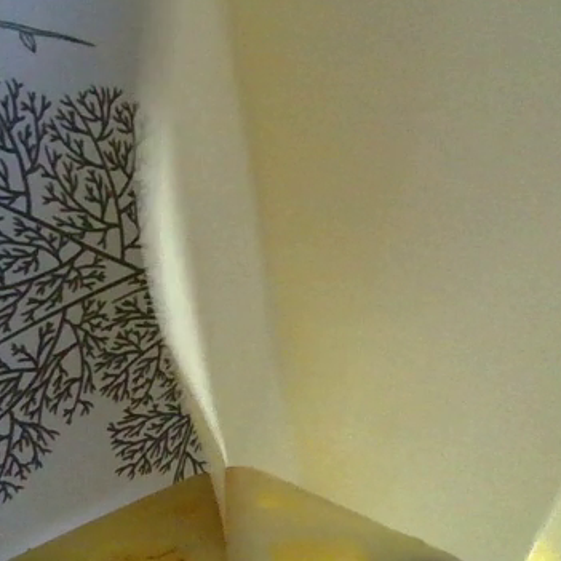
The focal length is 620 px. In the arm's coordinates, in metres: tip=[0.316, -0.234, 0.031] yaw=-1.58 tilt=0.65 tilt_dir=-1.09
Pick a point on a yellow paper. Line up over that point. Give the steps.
Yellow paper: at (451, 242)
Going straight down, the gripper lands at: (177, 463)
Offset right in the image ≈ 0.068 m
Offset up in the image ≈ 0.034 m
Image right, in the arm's axes = (cos(yaw), sin(yaw)) = (cos(-1.58), sin(-1.58)) = (-0.009, -1.000)
Image up, in the arm's axes = (-sin(yaw), cos(yaw)) = (1.000, -0.009)
Move = offset right * image right + offset up * image up = 0.068 * (-0.009, -1.000) + 0.034 * (1.000, -0.009) = (0.033, -0.068) m
Target = tip + move = (0.316, -0.234) + (0.033, -0.068) = (0.349, -0.302) m
Length of the move = sqrt(0.033^2 + (-0.068)^2) = 0.076 m
Lined up to begin with (within 0.02 m)? 0.076 >= 0.02, so no
